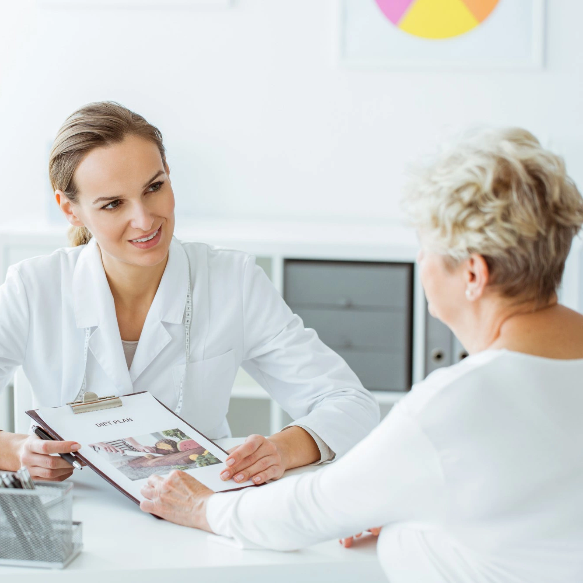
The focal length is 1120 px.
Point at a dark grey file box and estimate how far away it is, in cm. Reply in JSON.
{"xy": [358, 314], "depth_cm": 262.1}
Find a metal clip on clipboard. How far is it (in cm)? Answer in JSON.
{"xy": [94, 403], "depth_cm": 161.9}
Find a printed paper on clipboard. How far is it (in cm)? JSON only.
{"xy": [138, 444], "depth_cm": 155.7}
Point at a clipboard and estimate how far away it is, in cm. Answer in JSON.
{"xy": [107, 404], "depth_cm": 162.3}
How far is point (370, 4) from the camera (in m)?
2.82
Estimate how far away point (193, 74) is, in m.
2.90
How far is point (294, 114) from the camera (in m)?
2.90
